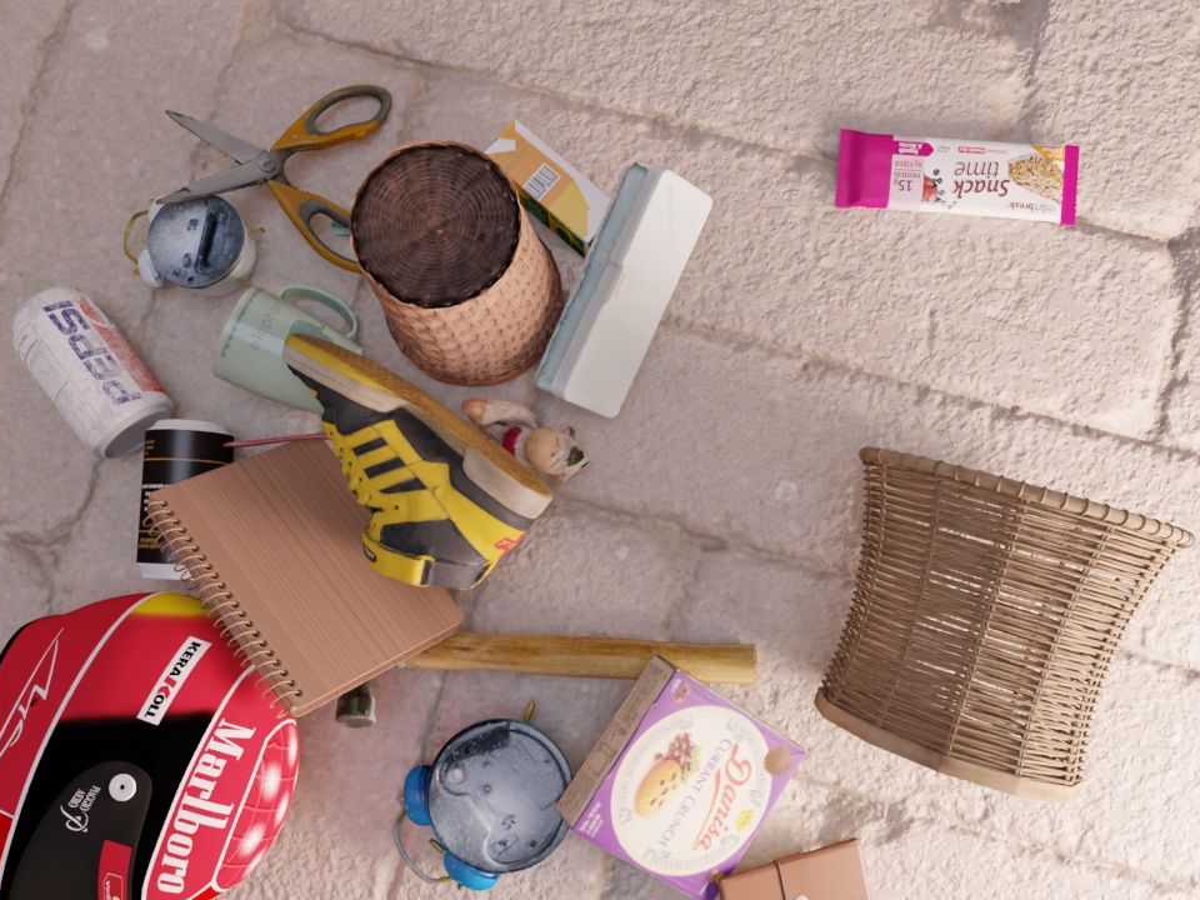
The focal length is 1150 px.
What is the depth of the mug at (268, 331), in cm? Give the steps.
Edges: (238, 300), (361, 353)
Real size across the line of sight ≈ 11.1 cm
Size in the image = sqrt((361 - 238)^2 + (353 - 300)^2) = 134 px
Depth = focal length * real size / size in the image = 1150 * 11.1 / 134 = 95.3 cm
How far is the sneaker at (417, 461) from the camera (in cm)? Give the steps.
Edges: (284, 340), (533, 523)
Real size across the line of sight ≈ 23.6 cm
Size in the image = sqrt((533 - 284)^2 + (523 - 340)^2) = 309 px
Depth = focal length * real size / size in the image = 1150 * 23.6 / 309 = 87.8 cm
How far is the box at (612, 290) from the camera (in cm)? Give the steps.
Edges: (676, 174), (570, 404)
Real size across the line of sight ≈ 20.3 cm
Size in the image = sqrt((676 - 570)^2 + (404 - 174)^2) = 253 px
Depth = focal length * real size / size in the image = 1150 * 20.3 / 253 = 92.3 cm
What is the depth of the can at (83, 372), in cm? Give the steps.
Edges: (32, 296), (142, 445)
Real size across the line of sight ≈ 15.5 cm
Size in the image = sqrt((142 - 32)^2 + (445 - 296)^2) = 185 px
Depth = focal length * real size / size in the image = 1150 * 15.5 / 185 = 96.4 cm
